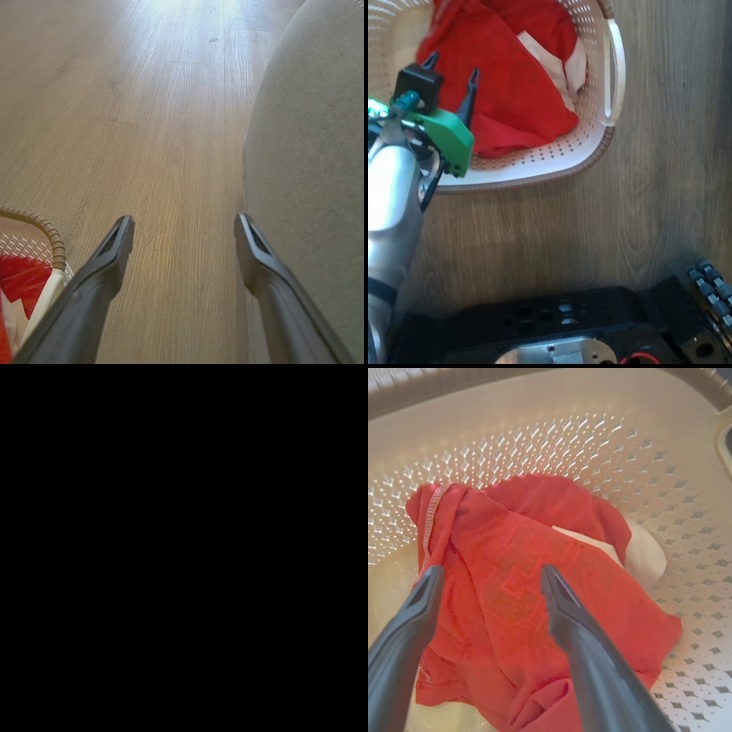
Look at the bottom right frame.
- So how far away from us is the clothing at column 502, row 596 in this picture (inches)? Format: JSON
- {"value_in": 6.1}
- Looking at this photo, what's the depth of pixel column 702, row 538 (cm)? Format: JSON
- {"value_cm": 18.7}
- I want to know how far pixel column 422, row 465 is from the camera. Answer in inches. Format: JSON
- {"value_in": 5.5}
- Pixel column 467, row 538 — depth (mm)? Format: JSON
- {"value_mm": 157}
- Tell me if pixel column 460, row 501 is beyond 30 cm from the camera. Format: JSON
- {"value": false}
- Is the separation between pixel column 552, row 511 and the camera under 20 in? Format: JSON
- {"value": true}
